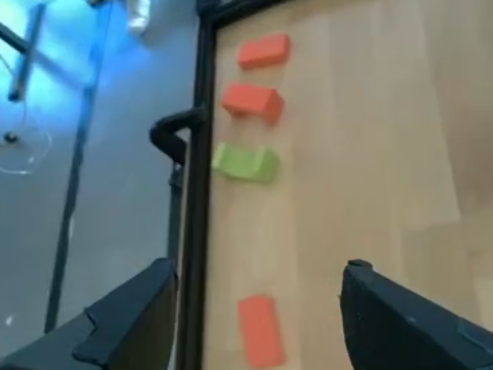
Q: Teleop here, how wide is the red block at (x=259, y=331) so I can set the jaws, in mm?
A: About 37 millimetres.
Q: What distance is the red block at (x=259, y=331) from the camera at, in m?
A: About 0.389 metres.
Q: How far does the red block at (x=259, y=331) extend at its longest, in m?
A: About 0.064 metres.
